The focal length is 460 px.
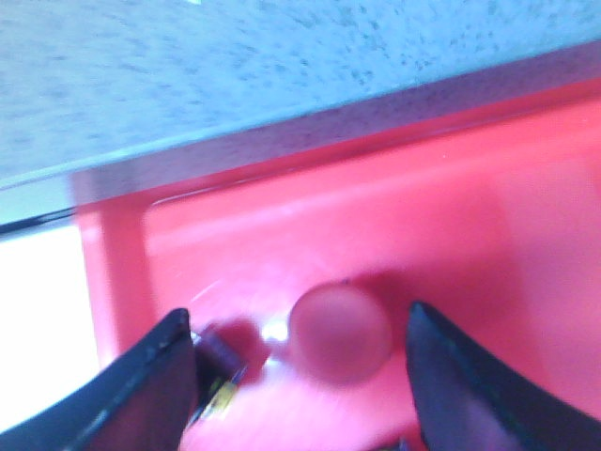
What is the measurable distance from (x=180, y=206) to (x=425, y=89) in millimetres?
150

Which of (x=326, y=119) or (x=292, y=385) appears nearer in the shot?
(x=326, y=119)

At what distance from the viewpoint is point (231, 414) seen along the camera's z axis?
9.31 inches

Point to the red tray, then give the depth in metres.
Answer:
(451, 208), 0.237 metres

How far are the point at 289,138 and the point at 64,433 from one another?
13.1cm

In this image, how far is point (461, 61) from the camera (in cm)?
15.2

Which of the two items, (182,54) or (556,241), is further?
(556,241)

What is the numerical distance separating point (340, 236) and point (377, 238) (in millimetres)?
19

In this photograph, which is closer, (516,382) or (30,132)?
(516,382)

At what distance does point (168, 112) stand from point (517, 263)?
17.8 cm

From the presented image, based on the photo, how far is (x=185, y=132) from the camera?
16.1 cm

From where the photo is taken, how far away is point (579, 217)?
0.749ft

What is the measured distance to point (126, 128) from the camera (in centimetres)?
16.4

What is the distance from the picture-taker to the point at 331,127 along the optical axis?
175 mm

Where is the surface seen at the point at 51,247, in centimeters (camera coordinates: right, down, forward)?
(-14.0, 1.9, 26.5)

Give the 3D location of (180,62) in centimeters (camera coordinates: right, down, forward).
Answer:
(-4.1, -5.4, 16.4)

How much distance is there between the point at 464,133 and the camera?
0.788ft

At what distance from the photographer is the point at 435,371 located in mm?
94

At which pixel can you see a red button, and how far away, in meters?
(338, 331), 0.162 meters
